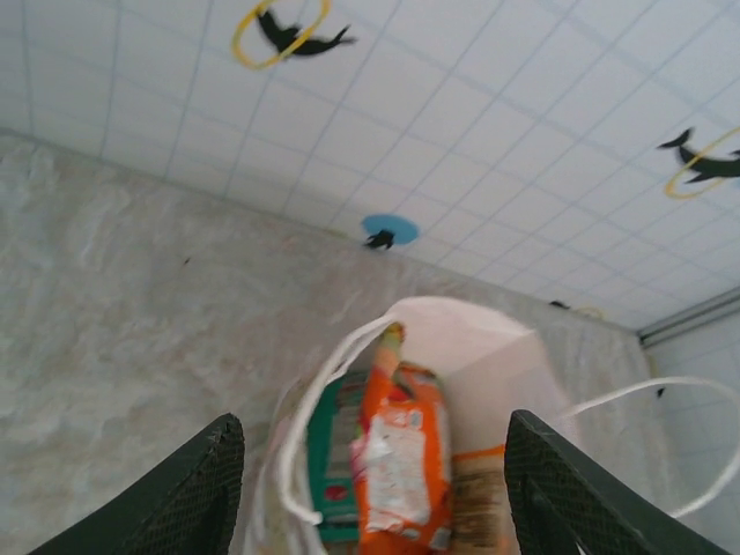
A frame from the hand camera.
[request] Rotate the picture 90 degrees anticlockwise: which edge, top or bottom, is the bag near 489,361 now closer to? Return JSON.
[reply] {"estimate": "top"}
[request] Where would the bag near 489,361 land, bottom or top, once the image is given a quarter-turn counterclockwise? Return JSON.
[reply] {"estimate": "top"}
